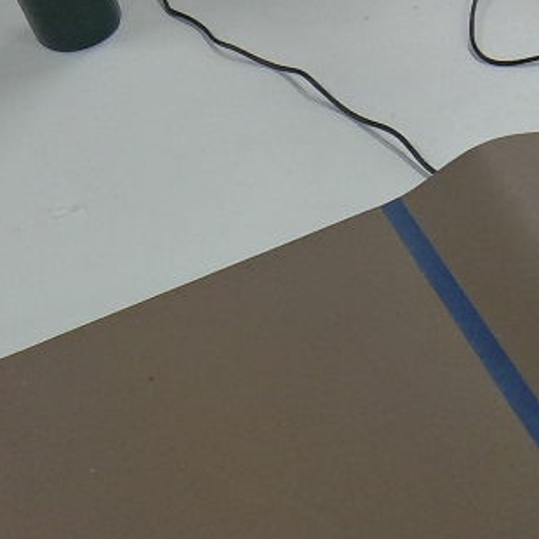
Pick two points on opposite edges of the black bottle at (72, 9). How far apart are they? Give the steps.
Real span ≈ 7.1 cm
Endpoints: (23, 9), (119, 9)
Span in pixels = 119 - 23 = 96 px
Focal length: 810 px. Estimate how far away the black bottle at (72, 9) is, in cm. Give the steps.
Depth = focal length * real span / span in pixels = 810 * 7.1 / 96 = 59.9 cm
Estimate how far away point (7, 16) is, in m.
0.671
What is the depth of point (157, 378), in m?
0.336
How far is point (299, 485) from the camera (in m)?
0.303
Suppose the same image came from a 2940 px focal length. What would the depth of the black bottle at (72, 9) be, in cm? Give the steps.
Depth = focal length * real span / span in pixels = 2940 * 7.1 / 96 = 217.4 cm
